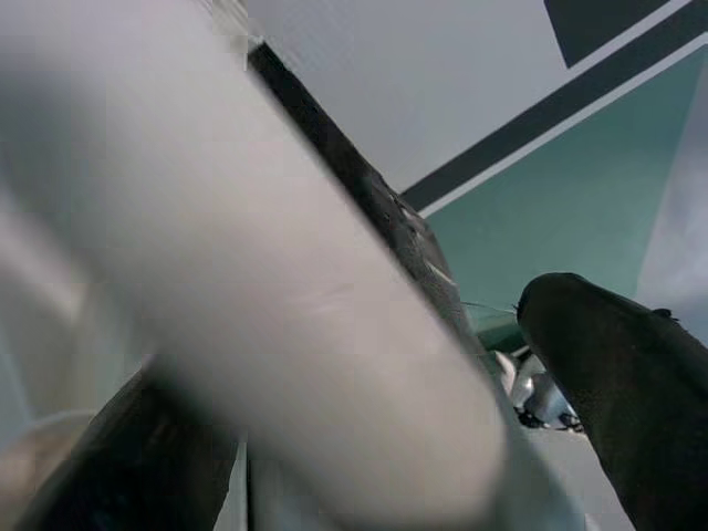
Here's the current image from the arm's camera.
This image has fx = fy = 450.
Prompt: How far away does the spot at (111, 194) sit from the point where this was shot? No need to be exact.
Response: Maybe 2in.

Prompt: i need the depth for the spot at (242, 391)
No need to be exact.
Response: 3in from the camera.

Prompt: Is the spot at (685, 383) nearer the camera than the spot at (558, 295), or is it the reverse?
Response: The spot at (685, 383) is the nearer one.

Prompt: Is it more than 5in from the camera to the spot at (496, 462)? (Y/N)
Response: N

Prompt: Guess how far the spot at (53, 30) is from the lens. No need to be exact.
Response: About 2in from the camera.

